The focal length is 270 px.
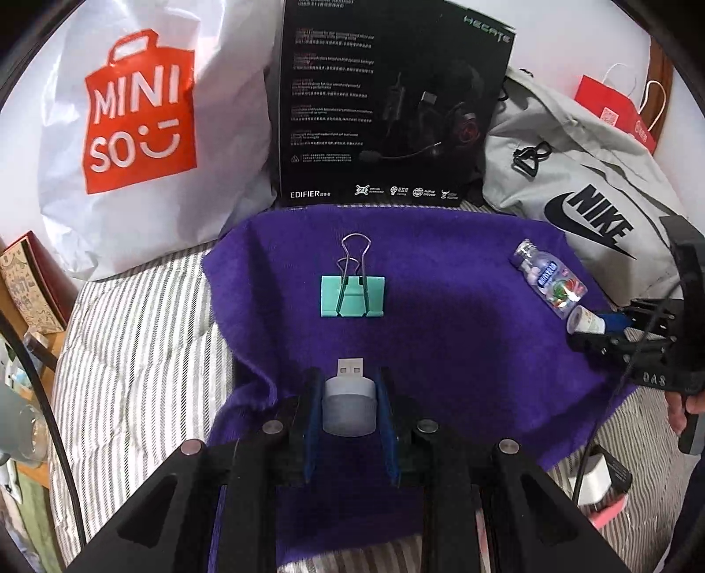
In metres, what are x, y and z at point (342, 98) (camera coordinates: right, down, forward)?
(-0.005, -0.170, 0.173)

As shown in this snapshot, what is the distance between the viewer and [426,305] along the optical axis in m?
0.192

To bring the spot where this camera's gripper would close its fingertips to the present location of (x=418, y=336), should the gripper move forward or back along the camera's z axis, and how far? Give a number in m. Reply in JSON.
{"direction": "forward", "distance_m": 0.045}

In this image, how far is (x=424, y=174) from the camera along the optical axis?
0.820ft

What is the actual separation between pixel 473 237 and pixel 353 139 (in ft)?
0.466

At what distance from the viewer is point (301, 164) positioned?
0.218 meters

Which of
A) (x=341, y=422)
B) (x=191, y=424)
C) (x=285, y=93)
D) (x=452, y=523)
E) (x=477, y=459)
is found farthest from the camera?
(x=285, y=93)

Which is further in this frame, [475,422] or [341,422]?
[475,422]

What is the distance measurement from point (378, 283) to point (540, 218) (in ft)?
0.772

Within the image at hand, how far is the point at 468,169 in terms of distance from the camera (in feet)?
0.824

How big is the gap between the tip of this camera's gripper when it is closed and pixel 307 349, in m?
0.041

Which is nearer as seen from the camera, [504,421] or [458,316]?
[504,421]

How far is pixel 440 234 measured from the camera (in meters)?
0.221

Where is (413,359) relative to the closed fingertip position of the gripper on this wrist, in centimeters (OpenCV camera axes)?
(4.1, -0.1, 3.5)

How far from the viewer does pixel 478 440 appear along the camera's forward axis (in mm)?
135

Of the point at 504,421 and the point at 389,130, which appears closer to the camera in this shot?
the point at 504,421

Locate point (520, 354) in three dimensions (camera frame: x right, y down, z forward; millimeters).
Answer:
(131, 37, 174)

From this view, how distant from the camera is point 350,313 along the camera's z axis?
0.579 feet

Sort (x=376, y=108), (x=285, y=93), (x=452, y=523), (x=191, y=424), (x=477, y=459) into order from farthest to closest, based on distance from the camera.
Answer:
1. (x=376, y=108)
2. (x=285, y=93)
3. (x=191, y=424)
4. (x=477, y=459)
5. (x=452, y=523)

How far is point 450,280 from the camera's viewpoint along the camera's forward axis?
0.690 ft

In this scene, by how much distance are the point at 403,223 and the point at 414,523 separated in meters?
0.211

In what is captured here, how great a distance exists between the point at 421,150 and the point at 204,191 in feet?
0.652

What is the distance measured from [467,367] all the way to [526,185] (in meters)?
0.232

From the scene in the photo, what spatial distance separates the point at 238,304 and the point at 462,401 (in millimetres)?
145

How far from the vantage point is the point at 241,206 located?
0.208 m

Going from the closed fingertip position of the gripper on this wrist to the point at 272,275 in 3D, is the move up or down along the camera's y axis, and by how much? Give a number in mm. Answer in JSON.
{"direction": "up", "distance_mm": 56}

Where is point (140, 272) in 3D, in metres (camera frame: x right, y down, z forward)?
(-0.190, -0.031, 0.192)
